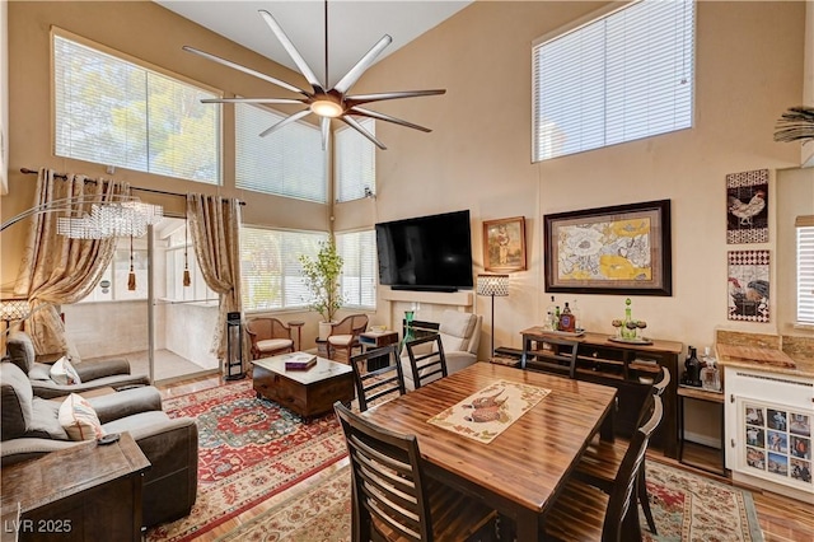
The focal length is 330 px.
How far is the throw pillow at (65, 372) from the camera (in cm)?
285.5
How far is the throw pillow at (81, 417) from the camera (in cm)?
188.4
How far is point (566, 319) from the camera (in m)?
3.350
